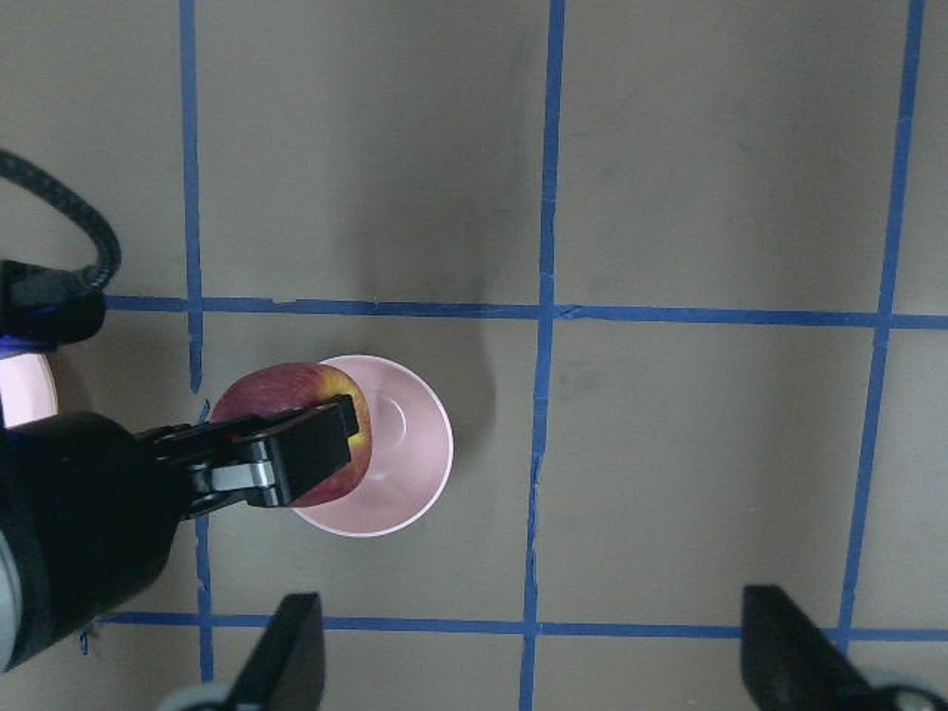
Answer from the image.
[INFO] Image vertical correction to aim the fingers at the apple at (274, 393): up
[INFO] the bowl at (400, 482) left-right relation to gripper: left
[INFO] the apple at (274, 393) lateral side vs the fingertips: left
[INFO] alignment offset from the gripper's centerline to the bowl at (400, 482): left 7 cm, down 7 cm
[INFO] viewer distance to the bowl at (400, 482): 50 cm
